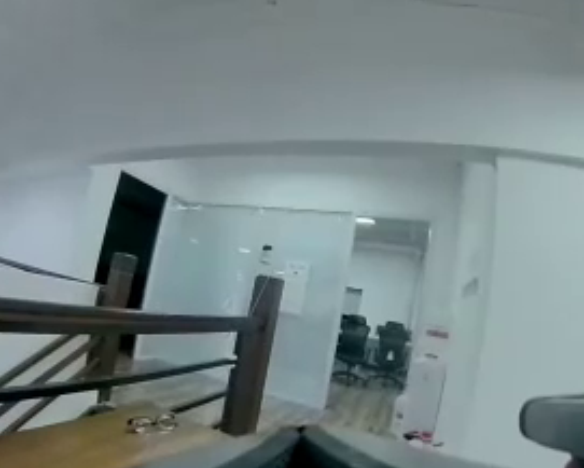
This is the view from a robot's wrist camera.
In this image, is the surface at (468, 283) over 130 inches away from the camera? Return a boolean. False
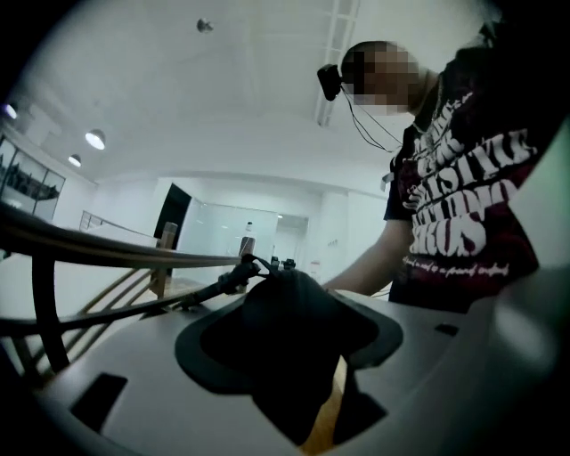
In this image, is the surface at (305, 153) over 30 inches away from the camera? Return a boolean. True
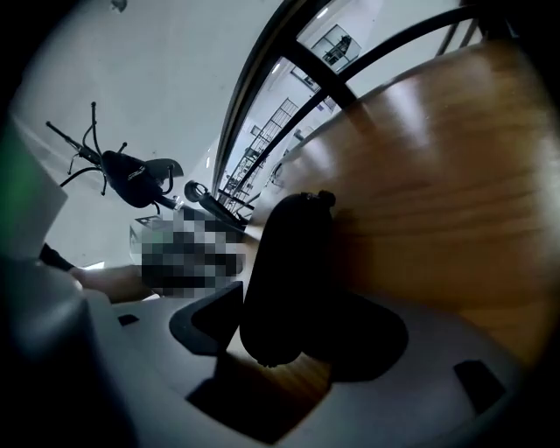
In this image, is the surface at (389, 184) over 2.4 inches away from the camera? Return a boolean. True
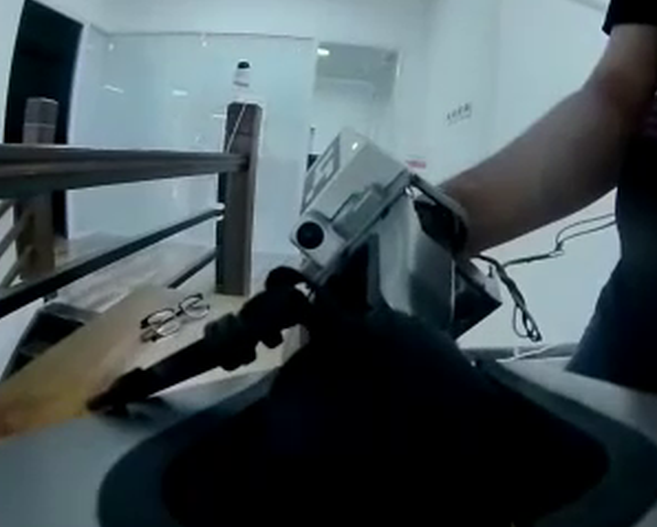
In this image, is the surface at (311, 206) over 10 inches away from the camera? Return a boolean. False
